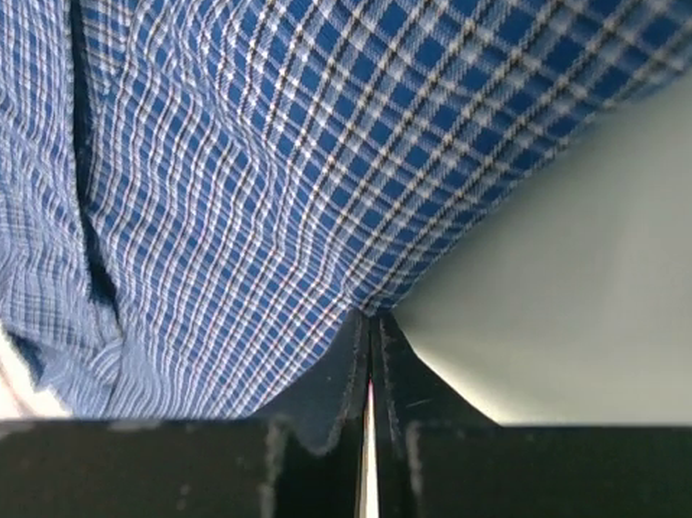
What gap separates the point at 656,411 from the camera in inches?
4.59

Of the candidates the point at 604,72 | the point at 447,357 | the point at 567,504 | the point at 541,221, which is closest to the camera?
the point at 567,504

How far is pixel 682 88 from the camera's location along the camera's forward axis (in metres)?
0.087

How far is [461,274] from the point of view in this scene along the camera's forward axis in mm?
134

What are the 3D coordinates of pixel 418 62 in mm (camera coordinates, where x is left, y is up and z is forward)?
(-13, 36, 100)

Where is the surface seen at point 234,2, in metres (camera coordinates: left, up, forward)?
(0.024, 0.055, 0.118)

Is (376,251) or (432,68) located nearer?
(432,68)

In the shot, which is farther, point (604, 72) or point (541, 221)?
point (541, 221)

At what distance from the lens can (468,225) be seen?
11.8cm

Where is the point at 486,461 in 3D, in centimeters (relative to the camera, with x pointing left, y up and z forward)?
(-0.8, -1.1, 3.0)

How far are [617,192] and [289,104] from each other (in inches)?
2.73

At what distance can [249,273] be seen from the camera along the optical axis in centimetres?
16.7

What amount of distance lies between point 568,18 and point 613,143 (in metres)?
0.025

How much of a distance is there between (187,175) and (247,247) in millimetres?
28

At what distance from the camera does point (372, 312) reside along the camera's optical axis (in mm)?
135

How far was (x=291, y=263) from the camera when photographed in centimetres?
15.2

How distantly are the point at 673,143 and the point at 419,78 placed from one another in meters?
0.046

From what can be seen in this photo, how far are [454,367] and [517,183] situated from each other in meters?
0.060

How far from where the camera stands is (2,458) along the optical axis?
0.104ft

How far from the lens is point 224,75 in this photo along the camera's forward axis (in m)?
0.127

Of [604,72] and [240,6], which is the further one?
[240,6]

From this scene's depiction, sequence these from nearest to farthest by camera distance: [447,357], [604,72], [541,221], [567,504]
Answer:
[567,504]
[604,72]
[541,221]
[447,357]

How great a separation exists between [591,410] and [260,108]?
0.341 ft
